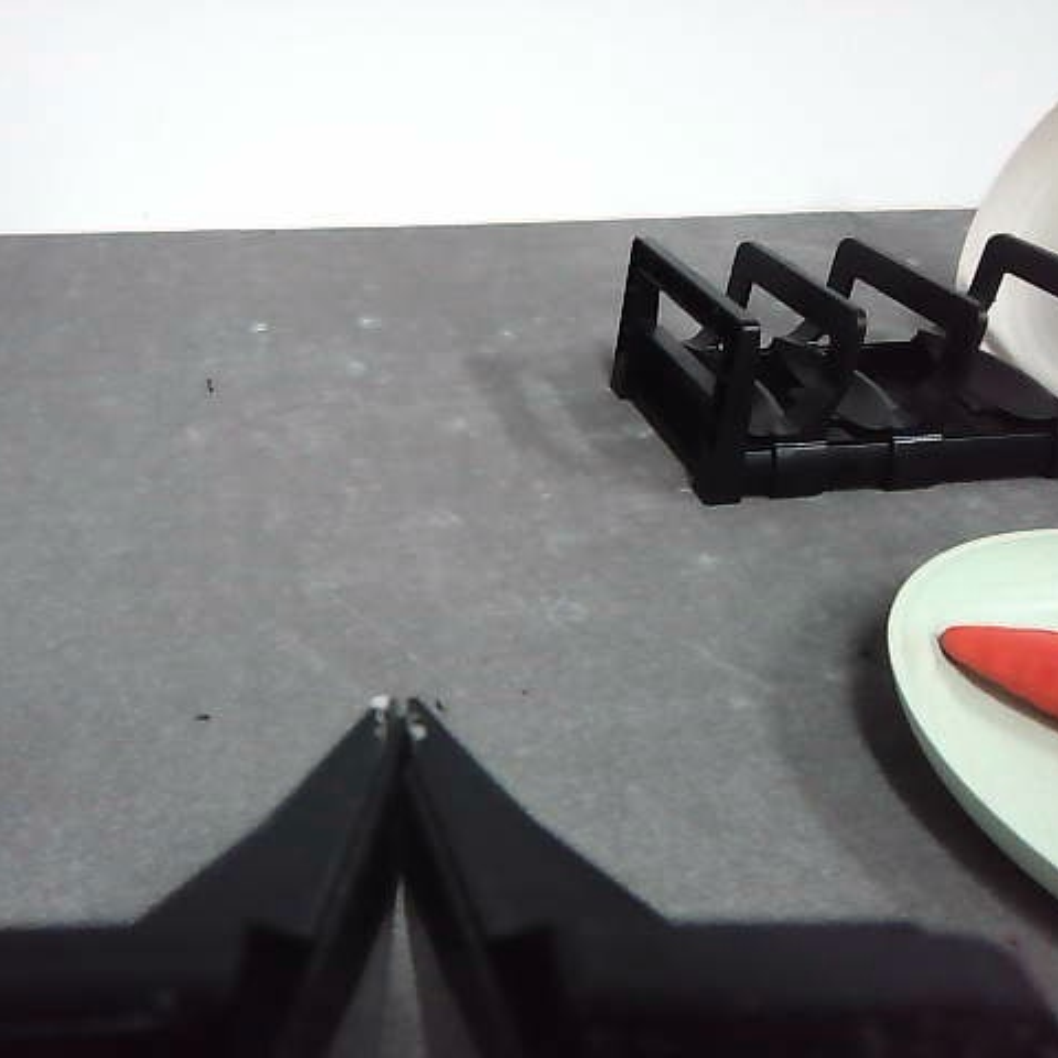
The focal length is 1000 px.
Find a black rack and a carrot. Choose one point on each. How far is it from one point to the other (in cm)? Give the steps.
Black rack: at (818, 408), depth ~ 41.8 cm
Carrot: at (1030, 662), depth ~ 30.3 cm
Gap across the image ~ 9.2 cm
Depth gap = 41.8 - 30.3 = 11.5 cm
Total distance = sqrt(gap across the image**2 + depth gap**2) = sqrt(9.2**2 + 11.5**2) = 14.7 cm
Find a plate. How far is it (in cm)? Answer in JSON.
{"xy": [1010, 765], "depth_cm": 28.9}
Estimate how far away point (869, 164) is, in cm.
81.0
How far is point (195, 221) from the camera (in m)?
0.739
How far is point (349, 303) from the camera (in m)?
0.619
